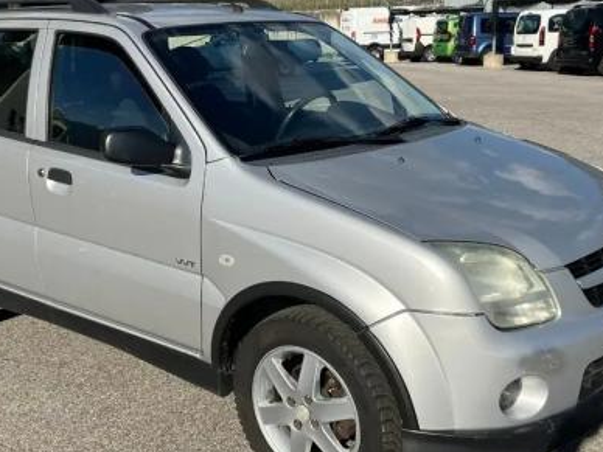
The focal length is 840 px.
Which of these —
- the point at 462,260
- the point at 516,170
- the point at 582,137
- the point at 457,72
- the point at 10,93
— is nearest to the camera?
the point at 462,260

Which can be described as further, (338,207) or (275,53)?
(275,53)

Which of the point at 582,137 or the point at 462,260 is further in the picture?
the point at 582,137

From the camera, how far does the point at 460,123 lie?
4.02 m

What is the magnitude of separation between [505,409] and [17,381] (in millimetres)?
2392

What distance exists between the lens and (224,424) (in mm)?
3514

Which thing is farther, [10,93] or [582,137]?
[582,137]

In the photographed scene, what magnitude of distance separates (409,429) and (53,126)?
6.77ft

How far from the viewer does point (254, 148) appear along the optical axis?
3193 millimetres

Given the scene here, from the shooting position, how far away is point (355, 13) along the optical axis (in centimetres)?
3937

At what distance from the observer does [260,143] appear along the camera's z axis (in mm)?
3241

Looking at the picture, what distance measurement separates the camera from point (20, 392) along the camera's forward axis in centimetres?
385

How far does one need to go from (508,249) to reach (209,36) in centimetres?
172

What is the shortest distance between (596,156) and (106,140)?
7949 millimetres

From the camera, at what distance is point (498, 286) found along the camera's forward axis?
2649mm

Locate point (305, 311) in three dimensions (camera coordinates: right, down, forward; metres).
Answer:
(0.01, 0.28, 2.81)

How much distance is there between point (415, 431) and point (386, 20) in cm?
3798

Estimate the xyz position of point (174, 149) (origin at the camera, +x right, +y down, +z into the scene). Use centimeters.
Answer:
(-48, -29, 317)

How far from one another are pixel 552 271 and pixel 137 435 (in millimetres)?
1798

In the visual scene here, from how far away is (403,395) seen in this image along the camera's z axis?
2.63 m

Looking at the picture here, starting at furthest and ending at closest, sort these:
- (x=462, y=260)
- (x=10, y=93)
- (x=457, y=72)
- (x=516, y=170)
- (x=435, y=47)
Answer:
(x=435, y=47) > (x=457, y=72) > (x=10, y=93) > (x=516, y=170) > (x=462, y=260)

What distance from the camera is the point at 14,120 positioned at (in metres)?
3.85

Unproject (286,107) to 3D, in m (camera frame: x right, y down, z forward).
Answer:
(-0.06, -0.50, 3.51)
